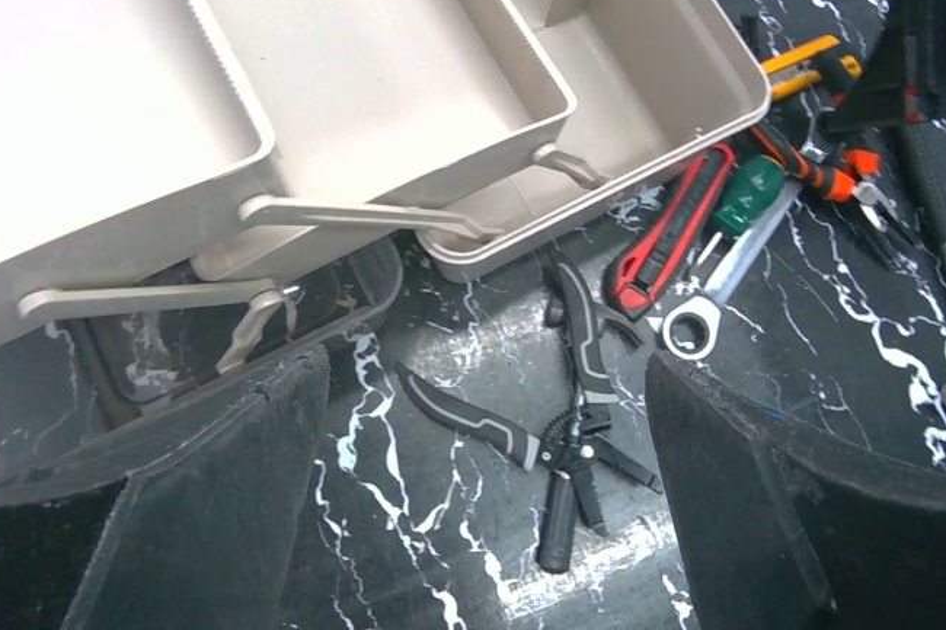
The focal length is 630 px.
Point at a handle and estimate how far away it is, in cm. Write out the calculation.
Pixel: (553, 553)
Opposite edges: (551, 572), (567, 473)
Apparent span = √((567 − 551)² + (572 − 473)²) = 100 px
Physical span ≈ 5.8 cm
Distance = focal length × physical span ÷ apparent span = 630 × 5.8 ÷ 100 = 36.5 cm
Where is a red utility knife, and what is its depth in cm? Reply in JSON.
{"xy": [648, 265], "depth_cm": 41.2}
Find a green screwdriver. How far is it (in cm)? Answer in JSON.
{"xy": [756, 182], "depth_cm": 42.1}
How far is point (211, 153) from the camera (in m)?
0.22
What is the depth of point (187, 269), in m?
0.24
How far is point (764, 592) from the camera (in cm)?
8.6
